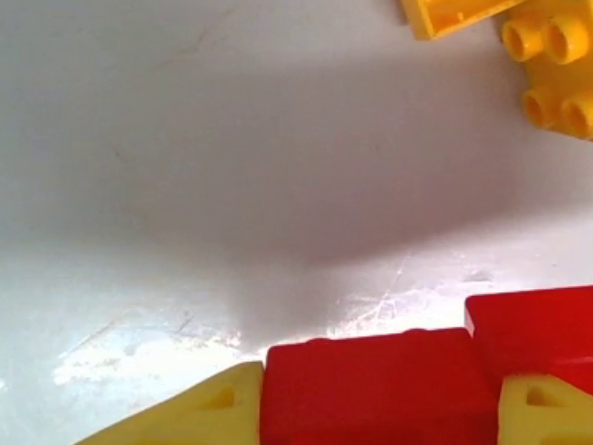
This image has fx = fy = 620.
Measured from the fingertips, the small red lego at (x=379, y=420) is 2 centimetres away.
